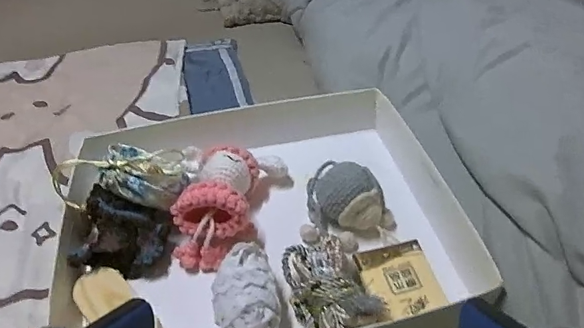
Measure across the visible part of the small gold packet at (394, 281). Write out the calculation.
True size ≈ 5.2 cm
Opposite edges: (366, 291), (432, 269)
Size in the image = √((432 - 366)² + (291 - 269)²) = 70 px
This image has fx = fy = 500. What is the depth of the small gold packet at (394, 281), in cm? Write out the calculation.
Distance from the camera = focal length × true size / size in the image = 500 × 5.2 / 70 = 37.1 cm
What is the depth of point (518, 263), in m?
0.321
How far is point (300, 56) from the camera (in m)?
0.767
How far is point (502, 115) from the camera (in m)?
0.388
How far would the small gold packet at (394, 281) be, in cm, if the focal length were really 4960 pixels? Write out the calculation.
Distance from the camera = focal length × true size / size in the image = 4960 × 5.2 / 70 = 368.5 cm
